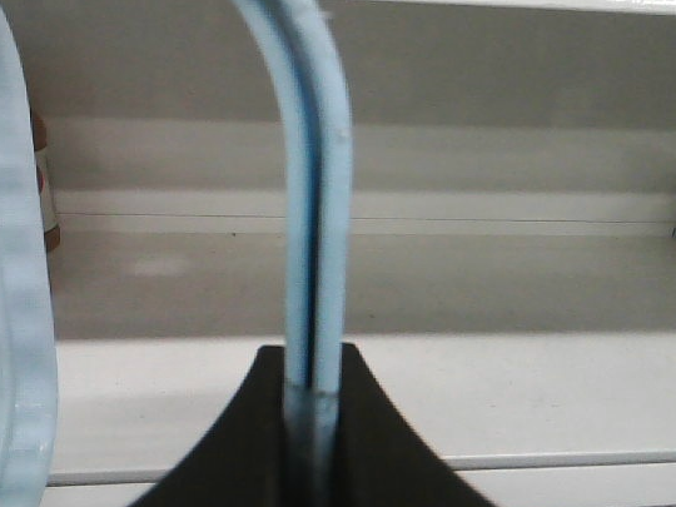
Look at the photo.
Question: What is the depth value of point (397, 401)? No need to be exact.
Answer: 50 cm.

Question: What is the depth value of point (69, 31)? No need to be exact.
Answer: 54 cm.

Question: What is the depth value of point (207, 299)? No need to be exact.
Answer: 54 cm.

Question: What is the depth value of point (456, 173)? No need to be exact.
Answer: 66 cm.

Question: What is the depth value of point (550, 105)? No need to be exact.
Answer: 66 cm.

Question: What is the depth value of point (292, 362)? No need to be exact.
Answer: 10 cm.

